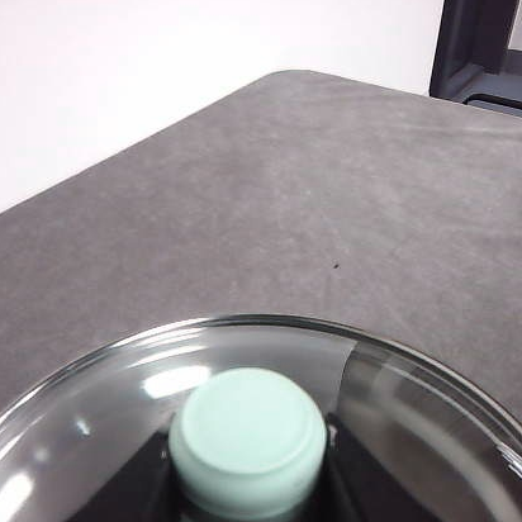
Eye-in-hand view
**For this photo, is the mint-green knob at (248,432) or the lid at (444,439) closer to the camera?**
Should be the mint-green knob.

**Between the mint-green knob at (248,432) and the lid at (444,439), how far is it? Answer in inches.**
About 3.5 inches, straight-line.

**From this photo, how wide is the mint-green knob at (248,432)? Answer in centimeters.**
Approximately 2.8 centimeters.

